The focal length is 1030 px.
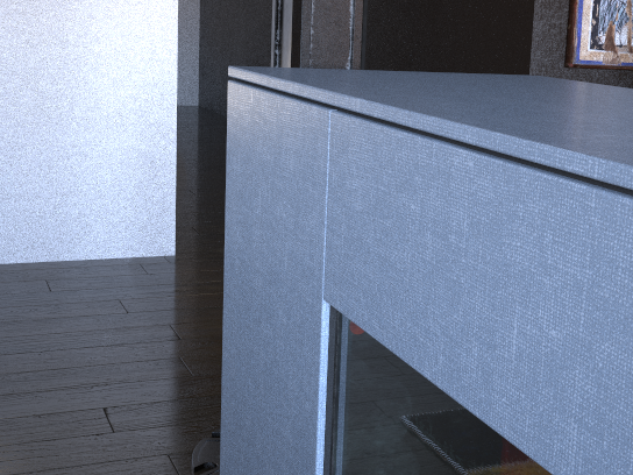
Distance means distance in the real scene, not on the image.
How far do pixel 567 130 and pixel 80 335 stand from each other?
228 cm

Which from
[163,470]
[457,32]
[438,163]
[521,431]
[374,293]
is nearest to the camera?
[521,431]

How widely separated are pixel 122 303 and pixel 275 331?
6.17ft

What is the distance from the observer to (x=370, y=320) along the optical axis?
3.94 feet

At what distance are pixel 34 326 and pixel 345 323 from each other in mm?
1956

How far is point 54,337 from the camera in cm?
300

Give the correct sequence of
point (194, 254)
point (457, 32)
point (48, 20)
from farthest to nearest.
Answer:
point (457, 32), point (194, 254), point (48, 20)

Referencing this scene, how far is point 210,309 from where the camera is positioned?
331 cm

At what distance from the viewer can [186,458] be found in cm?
223

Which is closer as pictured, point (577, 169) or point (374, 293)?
point (577, 169)

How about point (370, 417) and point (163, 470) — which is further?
point (163, 470)

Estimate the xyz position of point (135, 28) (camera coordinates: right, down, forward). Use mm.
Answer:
(-642, -748, 3760)

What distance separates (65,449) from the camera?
7.41 feet

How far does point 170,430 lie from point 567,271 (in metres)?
1.69

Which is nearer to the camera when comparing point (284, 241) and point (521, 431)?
point (521, 431)

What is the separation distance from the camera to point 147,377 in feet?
8.83

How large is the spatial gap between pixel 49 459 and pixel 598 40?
308cm

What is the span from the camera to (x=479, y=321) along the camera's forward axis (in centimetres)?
95

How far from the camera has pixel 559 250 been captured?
82 cm

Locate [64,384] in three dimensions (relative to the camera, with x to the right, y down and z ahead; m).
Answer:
(-0.62, 0.36, 2.63)

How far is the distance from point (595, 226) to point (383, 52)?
513cm

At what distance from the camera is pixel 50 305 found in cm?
330

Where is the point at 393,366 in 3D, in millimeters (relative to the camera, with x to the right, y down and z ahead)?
(89, 148, 1189)
